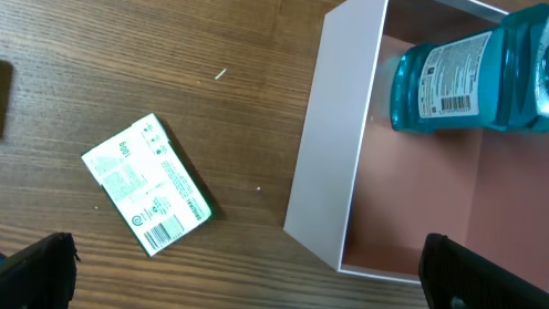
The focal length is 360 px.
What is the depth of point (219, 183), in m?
0.288
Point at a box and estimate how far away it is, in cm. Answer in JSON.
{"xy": [484, 187], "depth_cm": 33.9}
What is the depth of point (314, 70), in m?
0.311
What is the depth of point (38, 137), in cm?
25.7
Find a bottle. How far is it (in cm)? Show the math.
Location: (496, 80)
Edge pixels: (496, 26), (496, 129)
Span in pixels = 129 − 26 = 103 px
Actual span ≈ 6.7 cm
Distance = focal length × actual span / span in pixels = 360 × 6.7 / 103 = 23.4 cm
